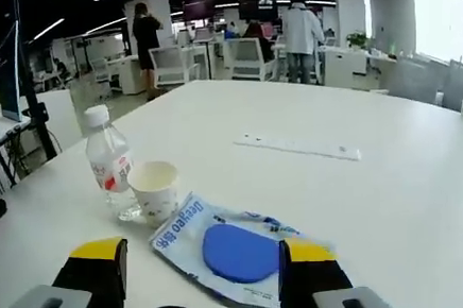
Operator: I want to know how far the bottle @ 108,153 is from the camera.
Robot: 27.6 cm
Operator: Okay, and how long is the white paper cup @ 153,180?
Robot: 9.2 cm
Operator: Distance of the white power strip @ 255,140 from the lens?
Robot: 50.8 cm
